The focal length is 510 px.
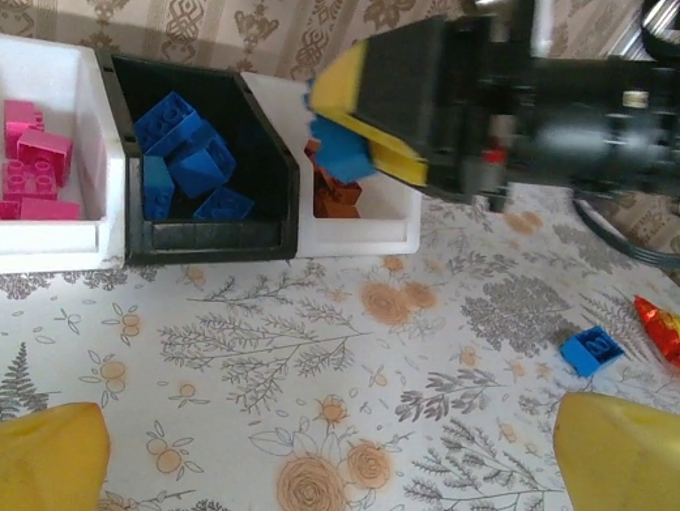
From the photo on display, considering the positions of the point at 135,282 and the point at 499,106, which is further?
the point at 135,282

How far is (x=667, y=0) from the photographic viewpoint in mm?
200

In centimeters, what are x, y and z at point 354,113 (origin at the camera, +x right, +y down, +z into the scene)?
(0.6, -6.0, 21.4)

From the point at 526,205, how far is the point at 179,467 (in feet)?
1.825

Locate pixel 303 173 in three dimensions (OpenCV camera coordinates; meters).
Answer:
(-0.027, -0.060, 0.366)

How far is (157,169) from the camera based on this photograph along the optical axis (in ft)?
1.205

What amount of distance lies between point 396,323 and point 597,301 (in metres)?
0.281

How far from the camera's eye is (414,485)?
307 mm

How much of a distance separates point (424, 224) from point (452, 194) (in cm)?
28.0

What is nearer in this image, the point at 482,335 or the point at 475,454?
the point at 475,454

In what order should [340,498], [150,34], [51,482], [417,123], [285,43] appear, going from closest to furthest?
[51,482]
[417,123]
[340,498]
[150,34]
[285,43]

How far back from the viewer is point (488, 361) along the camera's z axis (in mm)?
416

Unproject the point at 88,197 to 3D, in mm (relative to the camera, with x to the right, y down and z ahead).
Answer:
(-173, -39, 340)

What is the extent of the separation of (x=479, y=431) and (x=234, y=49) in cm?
41.8

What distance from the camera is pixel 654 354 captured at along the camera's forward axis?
526 millimetres

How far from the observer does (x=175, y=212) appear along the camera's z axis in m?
0.391

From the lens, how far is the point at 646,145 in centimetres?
20.3

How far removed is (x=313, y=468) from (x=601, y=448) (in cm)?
23.1

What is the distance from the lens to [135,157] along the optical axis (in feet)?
0.980

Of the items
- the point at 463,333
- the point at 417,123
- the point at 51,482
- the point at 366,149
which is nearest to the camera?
the point at 51,482

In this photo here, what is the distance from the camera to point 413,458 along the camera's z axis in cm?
32.0

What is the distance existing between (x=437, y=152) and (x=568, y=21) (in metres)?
0.599

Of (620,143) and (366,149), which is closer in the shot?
(620,143)
